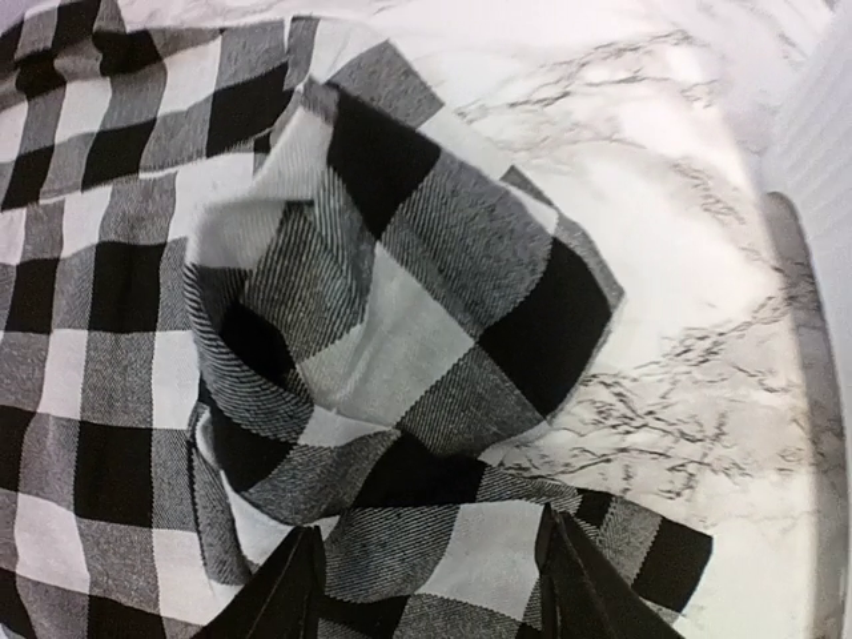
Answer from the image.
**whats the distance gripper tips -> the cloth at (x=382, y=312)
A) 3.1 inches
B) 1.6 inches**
A)

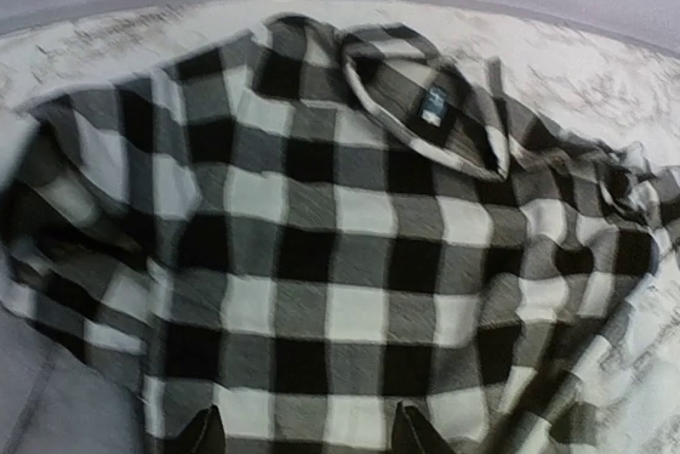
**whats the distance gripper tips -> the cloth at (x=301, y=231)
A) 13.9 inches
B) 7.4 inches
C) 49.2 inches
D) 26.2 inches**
B)

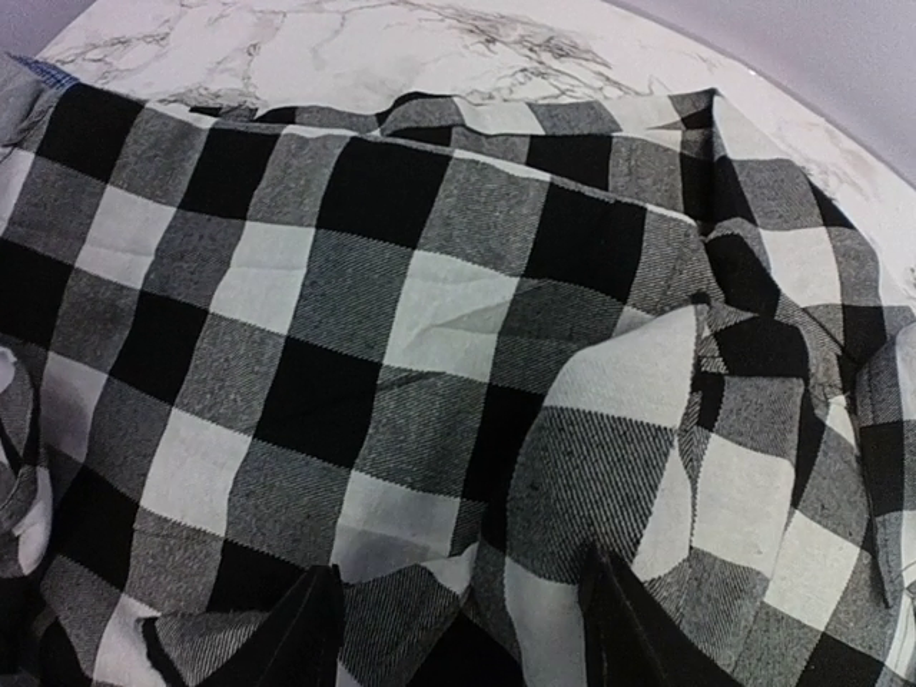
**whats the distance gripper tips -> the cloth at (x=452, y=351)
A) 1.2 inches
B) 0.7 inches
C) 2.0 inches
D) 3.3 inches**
D)

